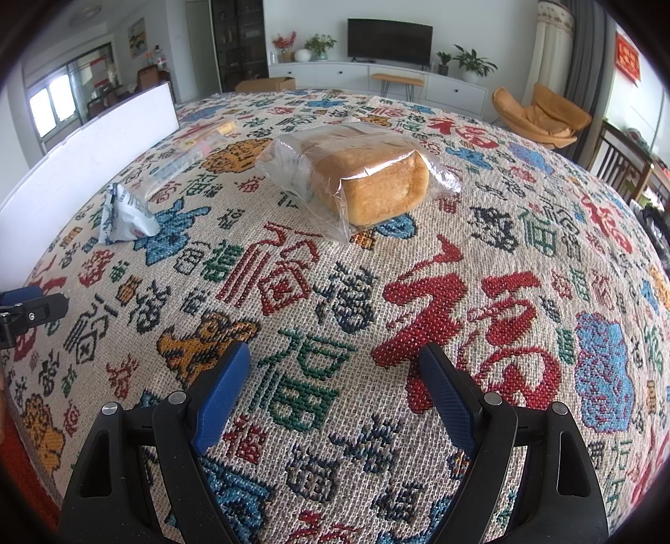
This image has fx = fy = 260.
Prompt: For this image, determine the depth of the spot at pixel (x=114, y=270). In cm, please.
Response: roughly 15.2 centimeters

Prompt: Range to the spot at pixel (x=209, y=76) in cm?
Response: roughly 263.9 centimeters

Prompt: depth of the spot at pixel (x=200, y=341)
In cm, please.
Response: roughly 11.8 centimeters

